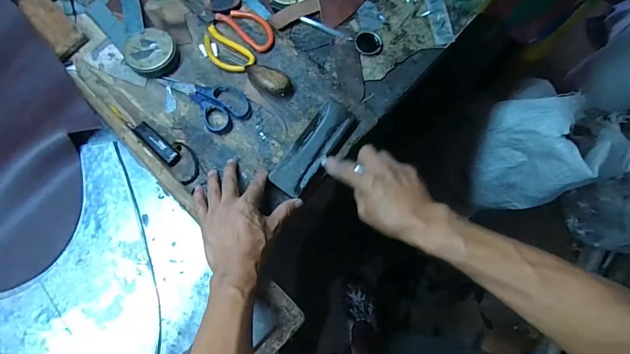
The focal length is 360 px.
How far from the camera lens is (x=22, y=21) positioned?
0.566 metres

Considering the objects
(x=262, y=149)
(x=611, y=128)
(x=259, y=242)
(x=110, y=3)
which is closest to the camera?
(x=259, y=242)

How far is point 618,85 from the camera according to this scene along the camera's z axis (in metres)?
1.364

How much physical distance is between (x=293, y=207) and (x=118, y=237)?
0.230 meters

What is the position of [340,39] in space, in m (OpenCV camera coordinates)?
(0.042, -0.225, 0.589)

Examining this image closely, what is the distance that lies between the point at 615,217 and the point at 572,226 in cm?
12.5

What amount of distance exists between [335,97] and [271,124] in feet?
0.345

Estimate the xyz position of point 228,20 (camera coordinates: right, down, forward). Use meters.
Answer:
(-0.137, -0.247, 0.569)

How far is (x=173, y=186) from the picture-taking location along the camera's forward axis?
1.597 feet

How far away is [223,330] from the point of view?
1.066 feet

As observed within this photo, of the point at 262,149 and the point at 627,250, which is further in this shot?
the point at 627,250

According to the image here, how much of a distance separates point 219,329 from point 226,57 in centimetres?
40.1

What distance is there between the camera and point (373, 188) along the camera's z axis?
16.69 inches

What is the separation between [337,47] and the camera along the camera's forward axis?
23.06 inches

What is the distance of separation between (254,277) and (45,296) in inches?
11.17

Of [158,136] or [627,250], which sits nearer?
[158,136]

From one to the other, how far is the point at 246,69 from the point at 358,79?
0.173 m

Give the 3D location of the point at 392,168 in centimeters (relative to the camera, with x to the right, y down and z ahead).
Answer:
(9.4, -1.1, 43.7)

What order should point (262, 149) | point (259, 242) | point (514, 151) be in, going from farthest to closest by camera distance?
point (514, 151), point (262, 149), point (259, 242)

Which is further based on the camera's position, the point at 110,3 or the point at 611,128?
the point at 611,128

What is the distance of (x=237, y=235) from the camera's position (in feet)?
1.383

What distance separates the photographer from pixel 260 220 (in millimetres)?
439

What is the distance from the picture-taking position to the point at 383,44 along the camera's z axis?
58.3 cm
